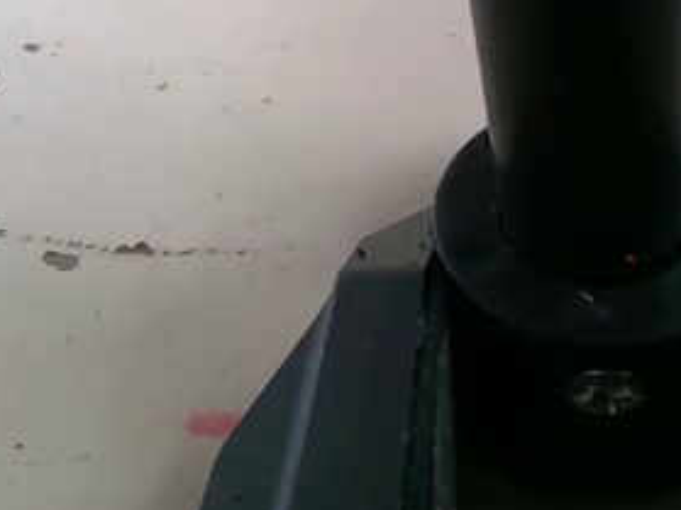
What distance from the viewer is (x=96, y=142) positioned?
0.421ft

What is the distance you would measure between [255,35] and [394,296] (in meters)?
0.073

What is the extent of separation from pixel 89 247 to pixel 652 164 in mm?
72

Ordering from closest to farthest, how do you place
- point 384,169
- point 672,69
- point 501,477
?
point 672,69, point 501,477, point 384,169

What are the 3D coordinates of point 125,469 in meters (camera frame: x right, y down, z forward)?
(-0.020, 0.020, 0.100)

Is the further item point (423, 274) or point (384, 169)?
point (384, 169)

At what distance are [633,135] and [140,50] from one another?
8.9 centimetres

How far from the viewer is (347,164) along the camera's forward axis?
118 mm

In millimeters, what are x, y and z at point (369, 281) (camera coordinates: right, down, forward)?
(2, 2, 76)

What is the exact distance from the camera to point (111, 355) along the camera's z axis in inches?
4.26

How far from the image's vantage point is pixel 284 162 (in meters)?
0.121

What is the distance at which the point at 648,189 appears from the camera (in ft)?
0.224

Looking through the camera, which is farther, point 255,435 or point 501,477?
point 501,477

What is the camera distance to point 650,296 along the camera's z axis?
0.070 m

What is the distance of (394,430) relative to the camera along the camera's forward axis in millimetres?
64

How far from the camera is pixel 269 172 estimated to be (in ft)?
0.393

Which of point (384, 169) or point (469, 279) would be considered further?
point (384, 169)

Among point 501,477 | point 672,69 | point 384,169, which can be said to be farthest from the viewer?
point 384,169

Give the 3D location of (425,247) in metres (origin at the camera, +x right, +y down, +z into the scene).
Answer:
(0.007, -0.001, 0.079)

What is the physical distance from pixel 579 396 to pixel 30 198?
0.078 meters

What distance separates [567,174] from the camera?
68 millimetres

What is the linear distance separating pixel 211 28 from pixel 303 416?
85mm
